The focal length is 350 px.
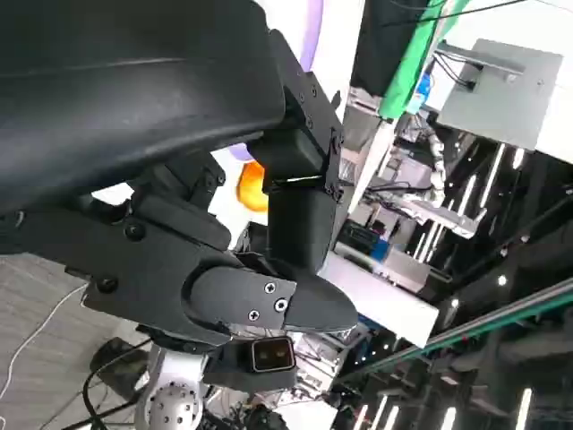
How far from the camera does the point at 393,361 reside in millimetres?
4437

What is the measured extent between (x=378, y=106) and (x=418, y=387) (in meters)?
4.554

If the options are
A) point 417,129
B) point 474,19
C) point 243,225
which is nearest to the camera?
point 243,225

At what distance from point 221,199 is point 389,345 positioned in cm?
473.9

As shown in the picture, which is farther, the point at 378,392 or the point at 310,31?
the point at 378,392

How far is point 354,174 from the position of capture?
1.446 metres

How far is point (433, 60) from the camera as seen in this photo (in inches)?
55.44

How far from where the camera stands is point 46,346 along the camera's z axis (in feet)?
4.003

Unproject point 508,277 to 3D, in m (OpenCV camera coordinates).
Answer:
(2.139, 0.600, 3.434)

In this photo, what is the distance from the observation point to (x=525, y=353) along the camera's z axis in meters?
2.837

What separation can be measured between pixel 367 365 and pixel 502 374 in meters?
2.022

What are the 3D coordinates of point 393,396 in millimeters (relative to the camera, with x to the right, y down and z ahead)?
(1395, 2468, 4781)

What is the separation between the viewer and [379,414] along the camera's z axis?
472.9 centimetres

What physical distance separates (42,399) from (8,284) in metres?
0.600

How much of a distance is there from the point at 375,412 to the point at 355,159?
4532mm

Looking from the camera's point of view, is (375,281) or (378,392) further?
(378,392)

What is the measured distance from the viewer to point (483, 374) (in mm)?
3017

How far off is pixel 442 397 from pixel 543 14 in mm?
3908

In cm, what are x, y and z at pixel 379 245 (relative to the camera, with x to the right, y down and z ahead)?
(98.7, 32.2, 397.0)

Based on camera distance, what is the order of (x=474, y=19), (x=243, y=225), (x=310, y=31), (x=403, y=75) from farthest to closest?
(x=474, y=19) > (x=403, y=75) > (x=243, y=225) > (x=310, y=31)

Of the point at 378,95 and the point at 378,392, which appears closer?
the point at 378,95

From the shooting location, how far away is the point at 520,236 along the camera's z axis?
11.500 ft

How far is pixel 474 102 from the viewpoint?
123.0 cm
